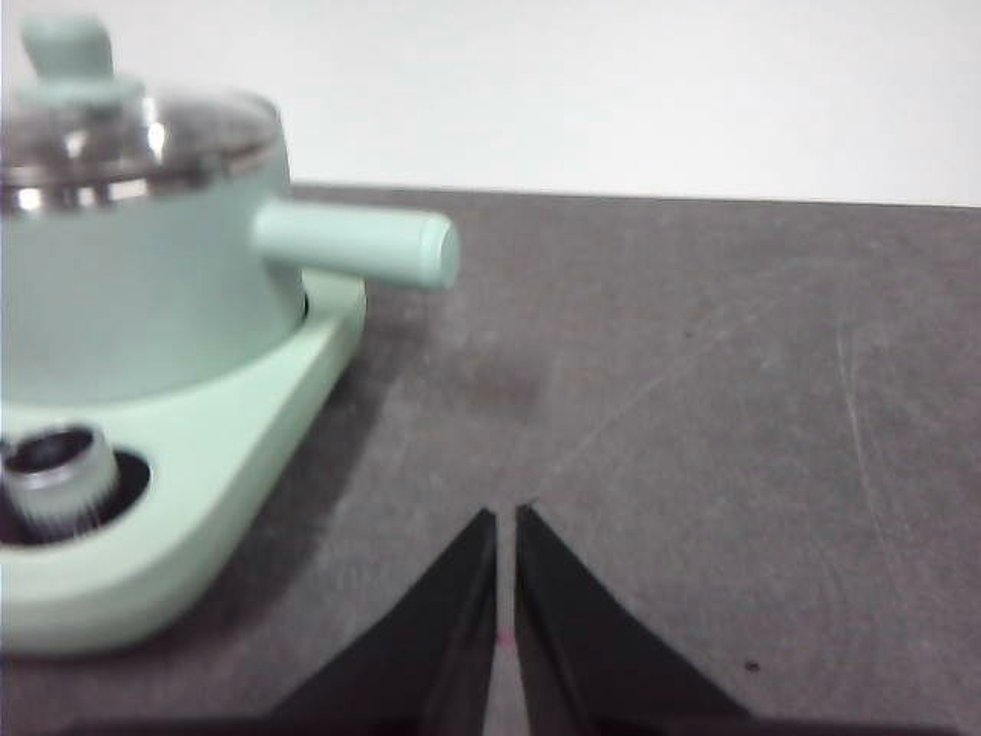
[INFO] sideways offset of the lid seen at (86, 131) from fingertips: left: 0.161 m
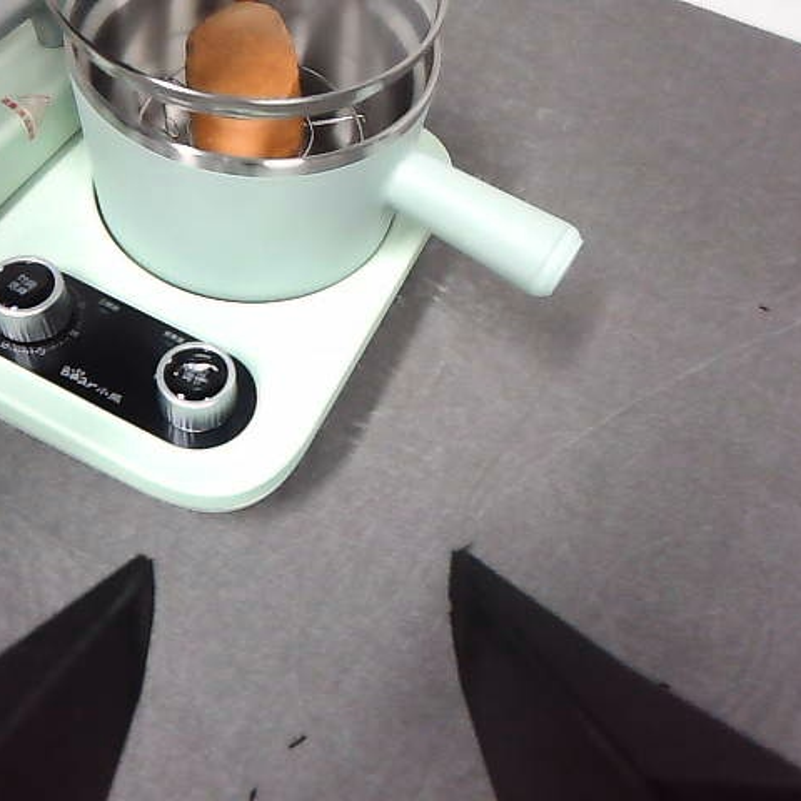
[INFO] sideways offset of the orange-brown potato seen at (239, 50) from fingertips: left: 0.025 m
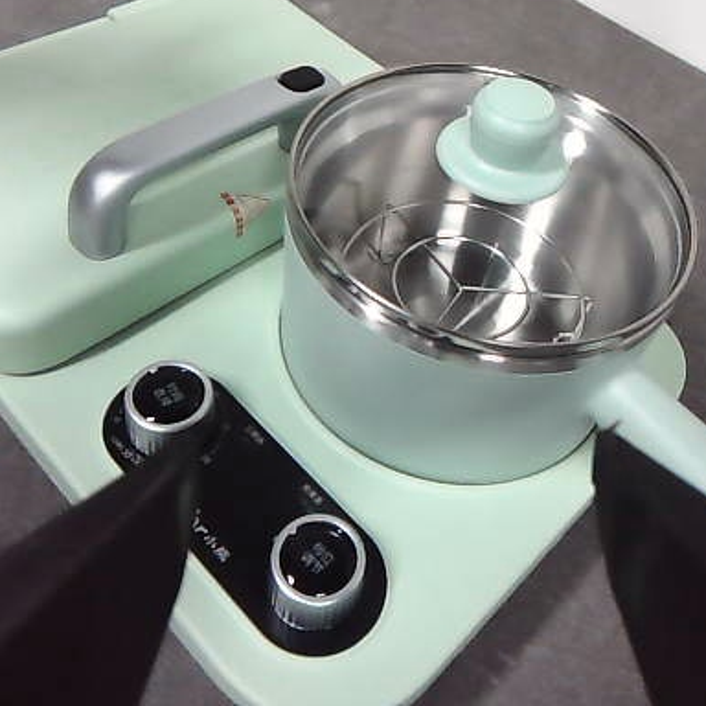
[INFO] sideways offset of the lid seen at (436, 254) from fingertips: right: 0.019 m
